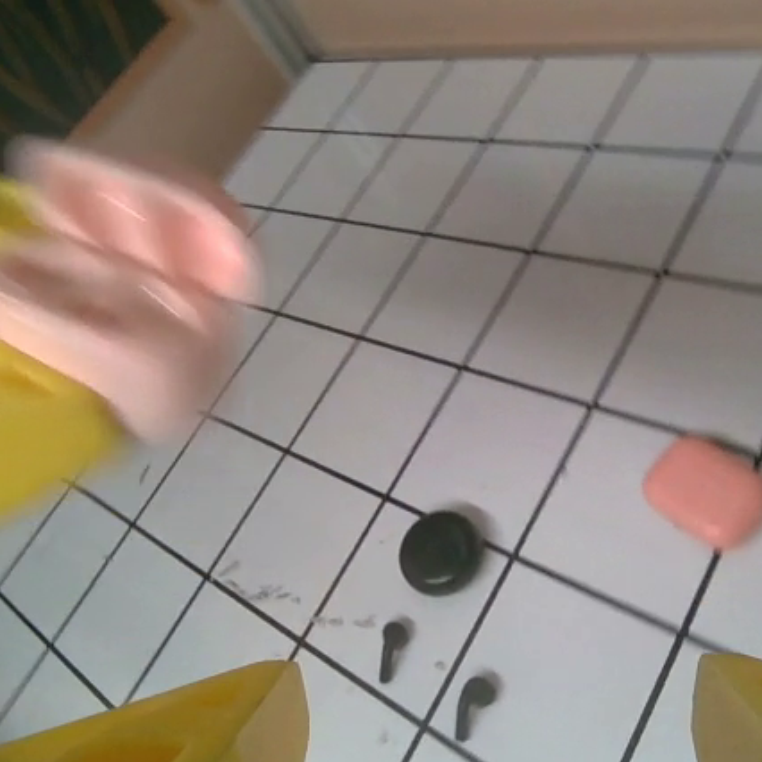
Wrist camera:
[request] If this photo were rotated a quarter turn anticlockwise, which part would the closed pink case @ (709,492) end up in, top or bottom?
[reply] Top.
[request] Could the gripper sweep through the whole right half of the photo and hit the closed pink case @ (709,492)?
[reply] Yes.
